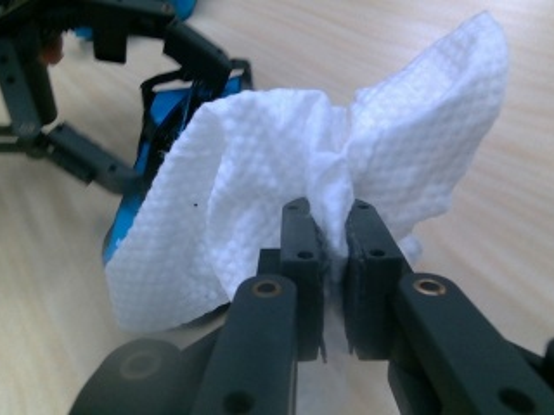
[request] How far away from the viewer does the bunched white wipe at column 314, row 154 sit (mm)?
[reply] roughly 83 mm
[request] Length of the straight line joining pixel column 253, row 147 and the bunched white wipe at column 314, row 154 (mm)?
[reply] roughly 14 mm
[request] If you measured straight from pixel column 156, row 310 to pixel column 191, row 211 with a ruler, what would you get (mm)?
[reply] roughly 49 mm
